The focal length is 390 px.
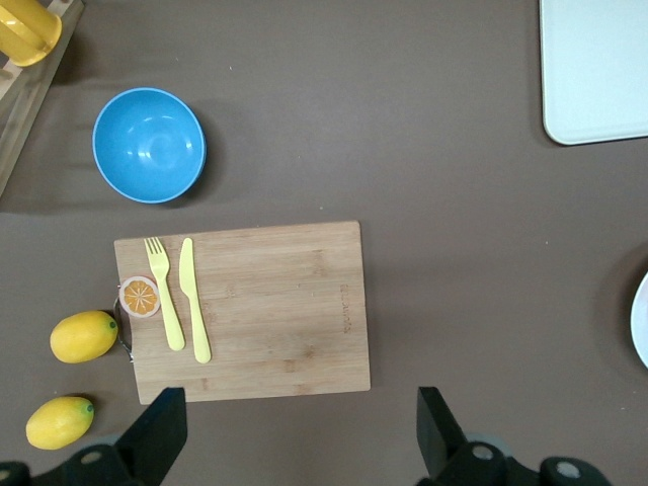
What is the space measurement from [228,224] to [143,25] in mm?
277

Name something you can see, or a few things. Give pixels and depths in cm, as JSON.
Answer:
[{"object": "board", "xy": [274, 305], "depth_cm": 53.8}]

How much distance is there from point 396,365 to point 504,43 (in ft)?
1.481

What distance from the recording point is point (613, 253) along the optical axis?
1.741 feet

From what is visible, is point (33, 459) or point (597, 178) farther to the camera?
point (33, 459)

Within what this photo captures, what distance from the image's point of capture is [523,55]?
49.8 cm

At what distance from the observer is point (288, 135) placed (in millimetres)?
518

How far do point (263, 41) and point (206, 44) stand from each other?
2.96 inches

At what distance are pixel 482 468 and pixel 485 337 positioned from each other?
0.495 metres

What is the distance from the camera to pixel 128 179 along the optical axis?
497mm

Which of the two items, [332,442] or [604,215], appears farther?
[332,442]

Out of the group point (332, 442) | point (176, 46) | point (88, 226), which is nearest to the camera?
point (176, 46)

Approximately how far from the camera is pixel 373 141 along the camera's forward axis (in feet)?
1.694

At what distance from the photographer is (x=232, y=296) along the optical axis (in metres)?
0.537

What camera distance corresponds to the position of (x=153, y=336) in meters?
0.547

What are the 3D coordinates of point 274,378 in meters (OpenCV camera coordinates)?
(-0.074, 0.185, 0.555)

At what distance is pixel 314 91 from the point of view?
509 mm

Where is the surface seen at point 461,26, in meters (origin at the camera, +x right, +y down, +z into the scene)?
(0.170, -0.280, 0.494)
